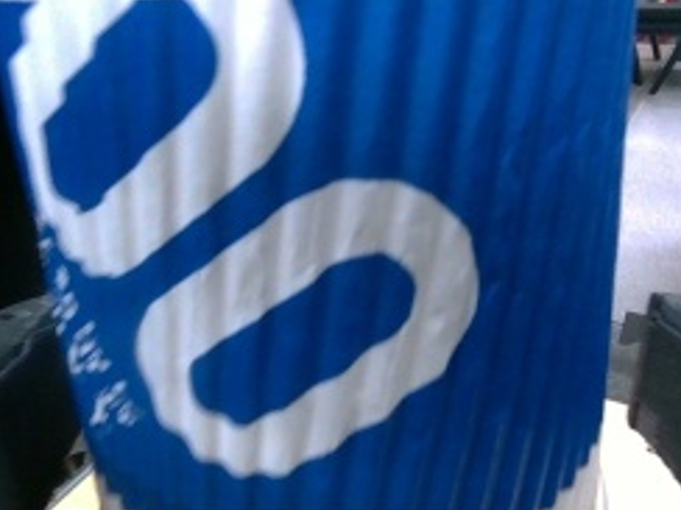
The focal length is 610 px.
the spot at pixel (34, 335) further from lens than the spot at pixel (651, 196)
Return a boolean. false
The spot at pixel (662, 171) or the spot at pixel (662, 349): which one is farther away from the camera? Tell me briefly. The spot at pixel (662, 171), by depth.
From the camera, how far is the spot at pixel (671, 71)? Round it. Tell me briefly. Approximately 3.6 m.
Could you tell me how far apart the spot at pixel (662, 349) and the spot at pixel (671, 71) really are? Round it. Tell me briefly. About 4.1 m.
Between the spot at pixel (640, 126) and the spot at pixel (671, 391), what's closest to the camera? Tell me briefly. The spot at pixel (671, 391), it seems.
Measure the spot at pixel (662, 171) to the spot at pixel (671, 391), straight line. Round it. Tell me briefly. 2.7 m
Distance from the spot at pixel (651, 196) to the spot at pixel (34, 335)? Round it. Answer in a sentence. My estimate is 2.5 m.
